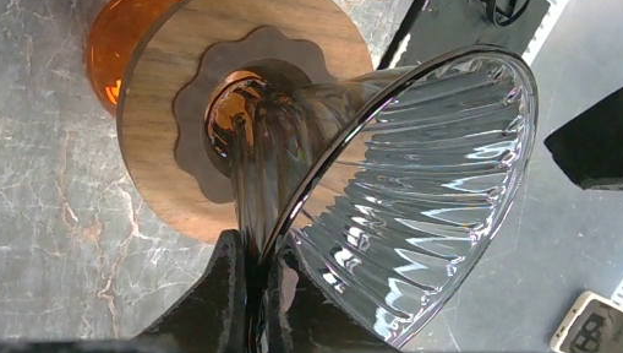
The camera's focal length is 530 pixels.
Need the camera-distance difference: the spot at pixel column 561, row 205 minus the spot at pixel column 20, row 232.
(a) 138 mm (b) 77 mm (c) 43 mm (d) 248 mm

d

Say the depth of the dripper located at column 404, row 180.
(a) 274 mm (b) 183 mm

b

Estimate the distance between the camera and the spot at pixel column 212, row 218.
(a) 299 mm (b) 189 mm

b

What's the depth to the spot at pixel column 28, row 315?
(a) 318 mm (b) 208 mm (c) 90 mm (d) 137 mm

a

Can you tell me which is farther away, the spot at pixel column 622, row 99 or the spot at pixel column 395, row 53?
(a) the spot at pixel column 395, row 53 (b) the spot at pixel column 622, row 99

a

